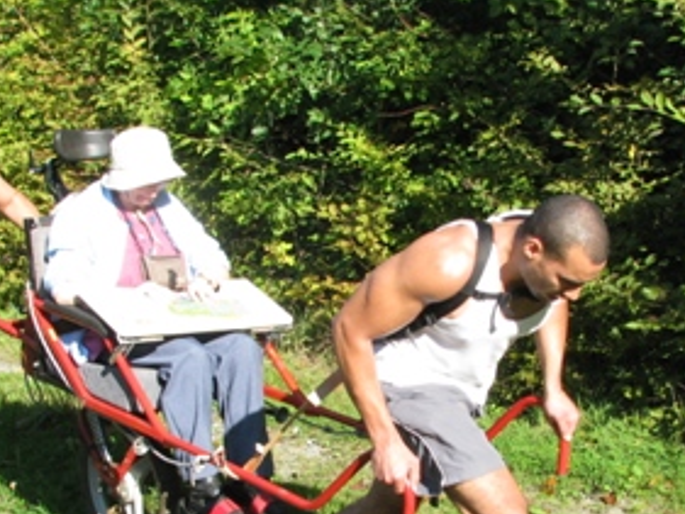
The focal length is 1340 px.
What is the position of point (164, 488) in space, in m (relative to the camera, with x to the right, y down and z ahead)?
(-0.73, 0.95, 5.45)

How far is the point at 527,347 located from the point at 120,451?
293 centimetres

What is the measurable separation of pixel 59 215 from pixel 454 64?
3417 mm

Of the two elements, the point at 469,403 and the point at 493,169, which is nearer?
the point at 469,403

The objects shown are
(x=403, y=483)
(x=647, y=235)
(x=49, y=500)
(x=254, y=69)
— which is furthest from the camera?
(x=254, y=69)

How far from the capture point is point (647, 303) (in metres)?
7.33

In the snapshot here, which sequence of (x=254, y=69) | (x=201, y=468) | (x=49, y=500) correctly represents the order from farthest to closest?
(x=254, y=69) > (x=49, y=500) > (x=201, y=468)

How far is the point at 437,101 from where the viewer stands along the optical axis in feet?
28.8

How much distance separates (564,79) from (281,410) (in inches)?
100

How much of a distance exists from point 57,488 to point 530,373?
2.86 metres

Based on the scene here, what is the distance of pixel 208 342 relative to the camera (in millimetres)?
5373

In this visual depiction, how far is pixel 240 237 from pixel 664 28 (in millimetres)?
3715

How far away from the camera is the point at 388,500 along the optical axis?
455cm

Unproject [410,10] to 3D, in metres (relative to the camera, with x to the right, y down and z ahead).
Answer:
(0.46, -1.63, 8.99)

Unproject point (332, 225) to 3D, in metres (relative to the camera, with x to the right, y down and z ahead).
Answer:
(-0.06, -0.21, 9.10)

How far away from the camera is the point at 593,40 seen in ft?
26.3

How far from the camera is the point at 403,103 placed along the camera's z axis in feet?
30.0

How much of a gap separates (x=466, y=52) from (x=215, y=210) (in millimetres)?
2652

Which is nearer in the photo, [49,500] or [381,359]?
[381,359]

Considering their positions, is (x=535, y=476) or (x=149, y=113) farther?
(x=149, y=113)

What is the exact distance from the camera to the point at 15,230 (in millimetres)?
10710

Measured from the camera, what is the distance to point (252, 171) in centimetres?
949

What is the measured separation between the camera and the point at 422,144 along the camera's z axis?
8.76 meters
